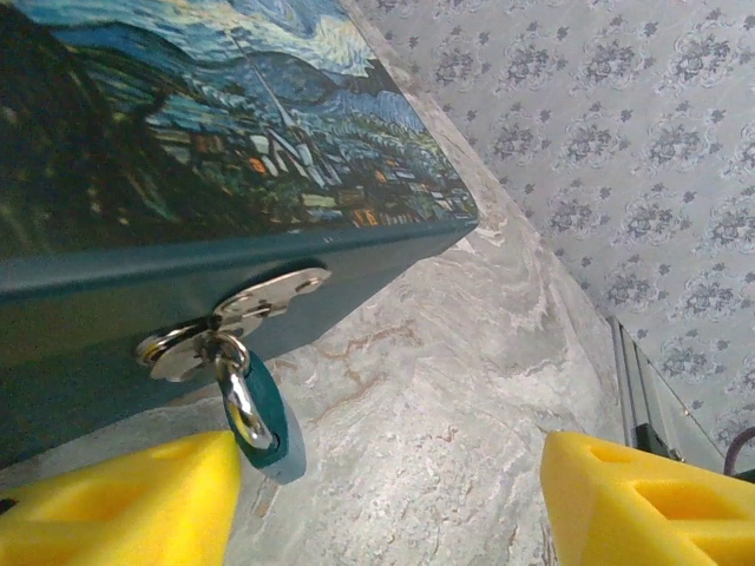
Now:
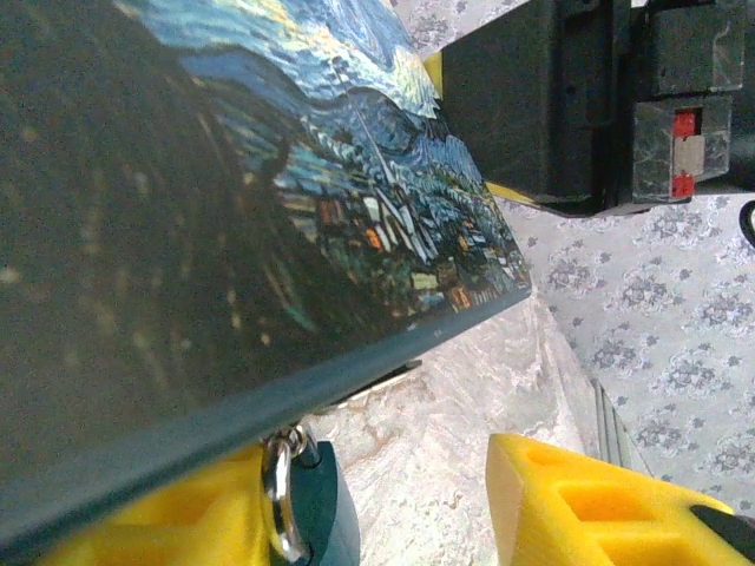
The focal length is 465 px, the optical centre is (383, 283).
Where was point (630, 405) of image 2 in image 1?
[651, 336]
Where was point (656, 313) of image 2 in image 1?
[665, 240]
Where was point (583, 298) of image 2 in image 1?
[589, 237]
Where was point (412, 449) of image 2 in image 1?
[399, 390]
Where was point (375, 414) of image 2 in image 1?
[358, 361]
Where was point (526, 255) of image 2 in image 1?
[525, 201]
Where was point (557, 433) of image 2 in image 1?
[567, 368]
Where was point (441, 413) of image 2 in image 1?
[431, 356]
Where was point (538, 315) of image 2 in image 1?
[541, 259]
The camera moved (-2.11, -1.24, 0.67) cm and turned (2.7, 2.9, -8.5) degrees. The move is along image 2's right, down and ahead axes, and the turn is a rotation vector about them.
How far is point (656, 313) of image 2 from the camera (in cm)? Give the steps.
In image 1: (665, 240)
Lens distortion: small
Without the rotation = (665, 240) rotated by (-2.7, -2.9, 8.5) degrees = (635, 302)
Disparity in x = 635 − 656 = -21 px
Pixels from centre = 635 − 383 = 252 px
Depth = (focal length × move right − pixels from centre × move ahead) / disparity = (465 × (-2.11) − 252 × 0.67) / (-21) = (-981.15 − 168.84) / (-21) = -1149.99 / (-21) = 54.8 cm
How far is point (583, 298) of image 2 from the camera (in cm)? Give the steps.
In image 1: (589, 237)
Lens distortion: small
Without the rotation = (589, 237) rotated by (-2.7, -2.9, 8.5) degrees = (564, 288)
Disparity in x = 564 − 583 = -19 px
Pixels from centre = 564 − 383 = 181 px
Depth = (focal length × move right − pixels from centre × move ahead) / disparity = (465 × (-2.11) − 181 × 0.67) / (-19) = (-981.15 − 121.27) / (-19) = -1102.42 / (-19) = 58.0 cm
